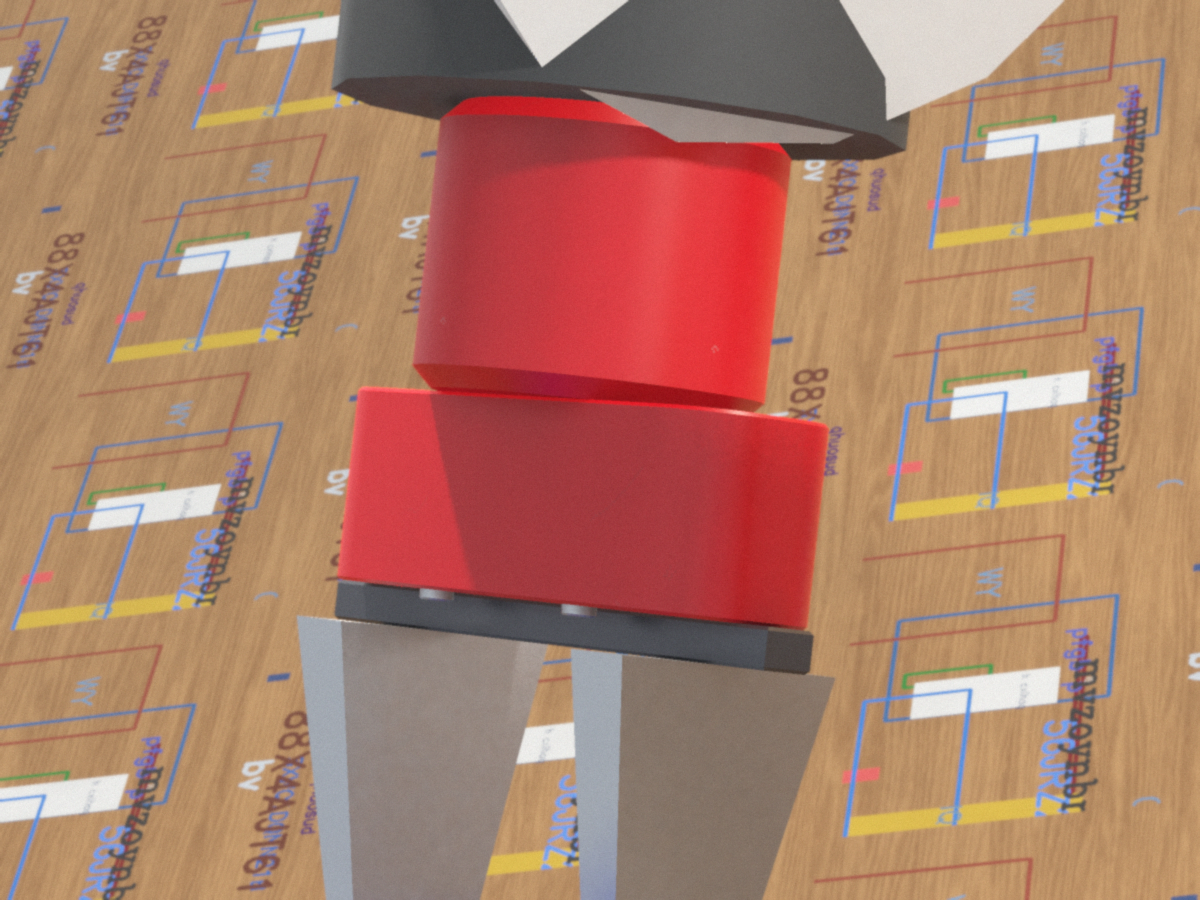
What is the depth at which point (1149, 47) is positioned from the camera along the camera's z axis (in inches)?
126.31

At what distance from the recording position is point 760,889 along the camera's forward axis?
0.695m

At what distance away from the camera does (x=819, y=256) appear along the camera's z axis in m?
3.114

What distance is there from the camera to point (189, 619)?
2.977 metres

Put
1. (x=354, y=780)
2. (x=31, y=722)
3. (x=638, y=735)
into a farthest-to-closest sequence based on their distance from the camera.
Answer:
(x=31, y=722) → (x=354, y=780) → (x=638, y=735)

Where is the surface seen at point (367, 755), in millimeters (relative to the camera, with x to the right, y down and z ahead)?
(-34, 45, 731)

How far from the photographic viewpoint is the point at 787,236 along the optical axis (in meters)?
3.141

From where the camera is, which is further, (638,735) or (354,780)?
(354,780)

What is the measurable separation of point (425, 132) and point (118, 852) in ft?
2.359

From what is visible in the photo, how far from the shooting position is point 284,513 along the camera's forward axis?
304.0 centimetres

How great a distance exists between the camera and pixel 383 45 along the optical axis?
27.42 inches

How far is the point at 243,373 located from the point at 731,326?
98.01 inches

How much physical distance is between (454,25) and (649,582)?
0.267 ft

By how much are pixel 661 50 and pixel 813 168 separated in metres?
2.525

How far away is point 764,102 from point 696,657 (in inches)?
3.02

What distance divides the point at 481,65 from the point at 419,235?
8.453ft

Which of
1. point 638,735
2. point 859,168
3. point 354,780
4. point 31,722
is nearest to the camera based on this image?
point 638,735

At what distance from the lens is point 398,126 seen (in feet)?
11.073

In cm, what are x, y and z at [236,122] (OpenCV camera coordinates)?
(-25.1, -22.6, 343.7)

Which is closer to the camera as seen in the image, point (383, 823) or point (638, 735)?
point (638, 735)

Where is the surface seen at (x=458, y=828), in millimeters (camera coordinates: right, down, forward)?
(-21, 56, 742)

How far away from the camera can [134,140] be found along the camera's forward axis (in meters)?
3.453
